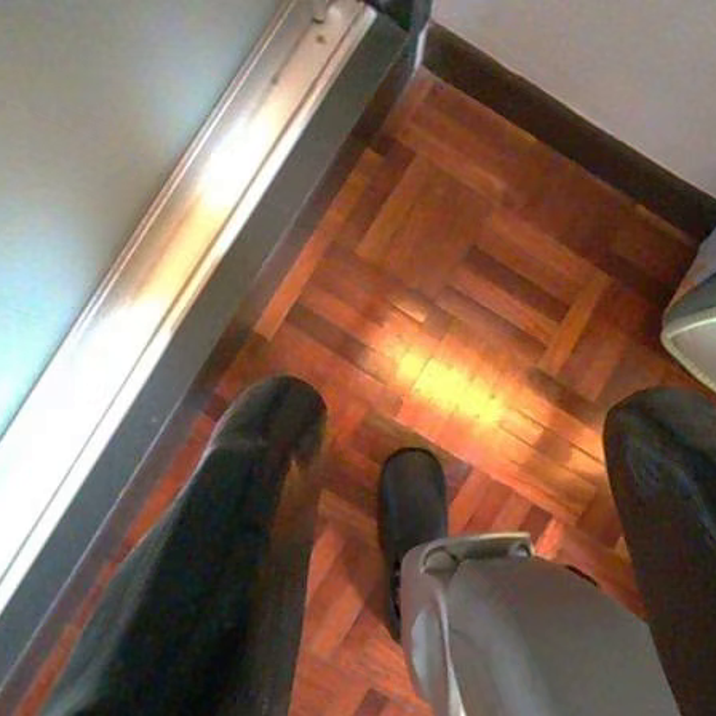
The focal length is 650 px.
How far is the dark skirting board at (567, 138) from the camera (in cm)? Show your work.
Actual size ≈ 4.1 cm
Edges: (558, 152), (581, 117)
Size in pixels = √((581 - 558)² + (152 - 117)²) = 42 px
Depth = focal length · actual size / size in pixels = 650 · 4.1 / 42 = 63.5 cm
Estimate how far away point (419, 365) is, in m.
0.67
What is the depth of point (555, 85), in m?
0.63
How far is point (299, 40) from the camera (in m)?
0.55
